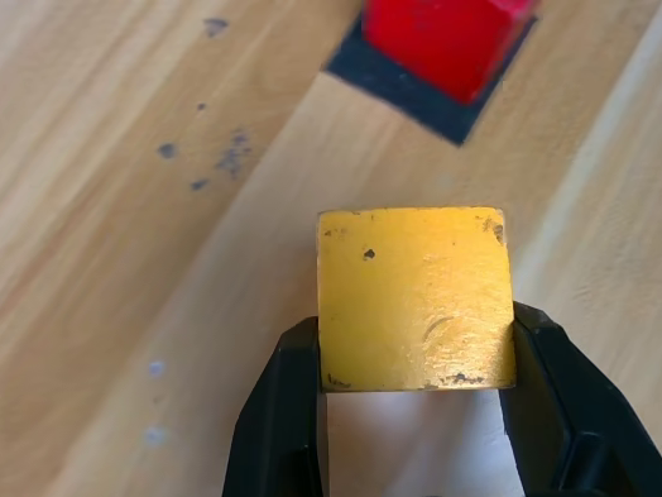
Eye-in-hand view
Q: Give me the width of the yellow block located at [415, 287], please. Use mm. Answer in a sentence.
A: Width-wise, the yellow block located at [415, 287] comes in at 38 millimetres.
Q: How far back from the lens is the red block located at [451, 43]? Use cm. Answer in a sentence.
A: The red block located at [451, 43] lies at roughly 13.2 centimetres from the camera.
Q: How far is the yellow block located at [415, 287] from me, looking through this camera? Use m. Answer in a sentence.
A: The camera is separated from the yellow block located at [415, 287] by 0.099 metres.
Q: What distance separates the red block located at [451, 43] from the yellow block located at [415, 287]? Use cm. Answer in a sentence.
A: The estimated distance from the yellow block located at [415, 287] to the red block located at [451, 43] is 7.5 centimetres.
